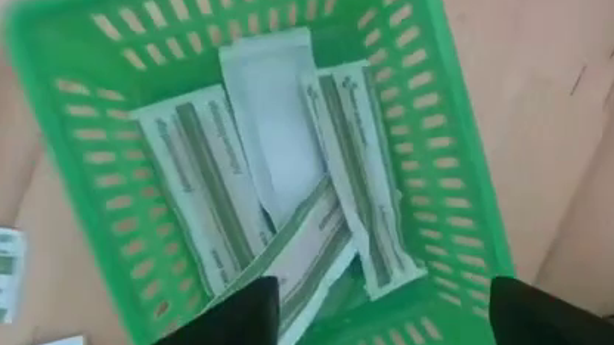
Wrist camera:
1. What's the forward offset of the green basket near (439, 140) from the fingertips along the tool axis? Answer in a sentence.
Ignoring sideways offset, the green basket near (439, 140) is ahead of the fingertips along the gripper's pointing direction by 5.8 centimetres.
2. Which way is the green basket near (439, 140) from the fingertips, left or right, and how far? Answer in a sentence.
Lining my fingers up with the green basket near (439, 140) takes a sideways move of 2.0 centimetres to the right.
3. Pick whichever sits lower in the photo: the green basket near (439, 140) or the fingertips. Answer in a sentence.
In the photo, the fingertips appear lower than the green basket near (439, 140).
